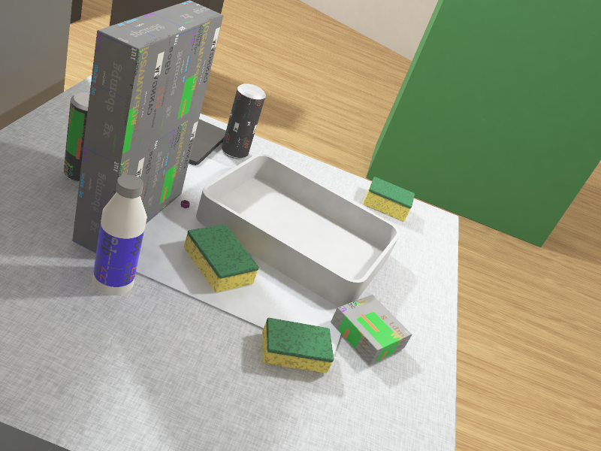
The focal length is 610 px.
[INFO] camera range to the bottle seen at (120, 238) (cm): 73.6
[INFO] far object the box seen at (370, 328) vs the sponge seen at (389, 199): sponge
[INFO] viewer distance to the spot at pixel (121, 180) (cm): 71.6
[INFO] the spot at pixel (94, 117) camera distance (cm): 72.8
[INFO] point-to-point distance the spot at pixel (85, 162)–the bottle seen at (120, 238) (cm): 11.3
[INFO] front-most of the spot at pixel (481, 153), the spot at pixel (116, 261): spot at pixel (116, 261)
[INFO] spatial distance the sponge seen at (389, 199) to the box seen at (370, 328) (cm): 36.6
